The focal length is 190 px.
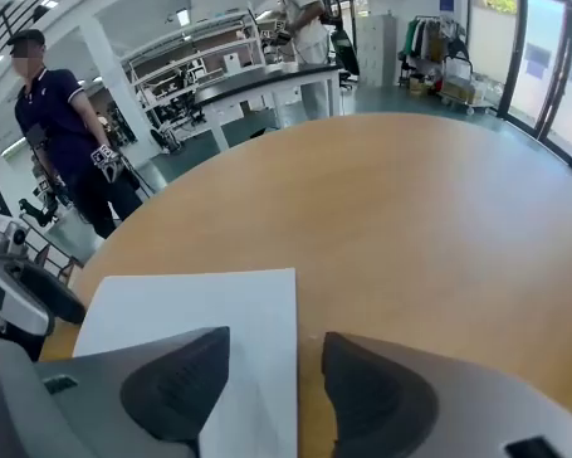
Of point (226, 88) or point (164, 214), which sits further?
point (226, 88)

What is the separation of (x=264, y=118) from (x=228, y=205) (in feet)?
9.648

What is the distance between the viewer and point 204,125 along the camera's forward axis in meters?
2.969

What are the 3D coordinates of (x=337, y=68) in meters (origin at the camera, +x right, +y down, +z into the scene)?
(0.279, -0.864, 0.835)

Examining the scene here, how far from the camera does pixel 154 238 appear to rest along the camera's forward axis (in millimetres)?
194

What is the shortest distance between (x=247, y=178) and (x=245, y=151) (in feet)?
0.236

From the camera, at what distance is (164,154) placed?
267.3 centimetres

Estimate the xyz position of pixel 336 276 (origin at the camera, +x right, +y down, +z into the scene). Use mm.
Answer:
(36, 34, 131)

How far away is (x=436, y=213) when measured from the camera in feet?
0.488

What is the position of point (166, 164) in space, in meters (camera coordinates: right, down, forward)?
(-1.687, -0.940, 2.355)

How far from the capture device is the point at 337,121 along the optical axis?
29.2 cm

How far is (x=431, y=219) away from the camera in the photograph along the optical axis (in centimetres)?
14.6

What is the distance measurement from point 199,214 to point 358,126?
267mm

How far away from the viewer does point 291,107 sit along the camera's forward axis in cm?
272.3

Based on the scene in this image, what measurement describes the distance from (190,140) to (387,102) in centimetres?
318.0

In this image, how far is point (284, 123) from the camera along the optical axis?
7.511 ft

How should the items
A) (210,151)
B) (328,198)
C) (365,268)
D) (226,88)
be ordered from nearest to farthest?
(365,268) < (328,198) < (226,88) < (210,151)

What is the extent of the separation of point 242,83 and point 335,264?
1.095 m

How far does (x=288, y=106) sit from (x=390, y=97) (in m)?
1.732

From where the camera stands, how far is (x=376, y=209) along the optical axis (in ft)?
0.531

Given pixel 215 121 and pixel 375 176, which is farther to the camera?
pixel 215 121

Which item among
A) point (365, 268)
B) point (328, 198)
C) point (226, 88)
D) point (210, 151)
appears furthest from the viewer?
point (210, 151)
